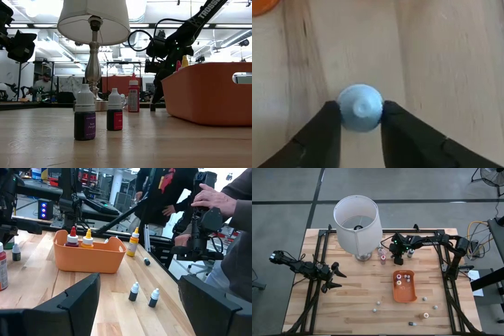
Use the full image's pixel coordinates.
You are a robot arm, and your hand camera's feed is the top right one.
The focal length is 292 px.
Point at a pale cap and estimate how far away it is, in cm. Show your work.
Position in the image: (360, 105)
Edges: (357, 132), (361, 84)
Size in the image = sqrt((361 - 357)^2 + (132 - 84)^2) = 48 px
Real size ≈ 1.7 cm
Distance from the camera = focal length * real size / size in the image = 292 * 1.7 / 48 = 10.3 cm
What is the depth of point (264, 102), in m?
0.14
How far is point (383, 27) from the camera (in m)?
0.14
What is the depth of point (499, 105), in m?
0.14
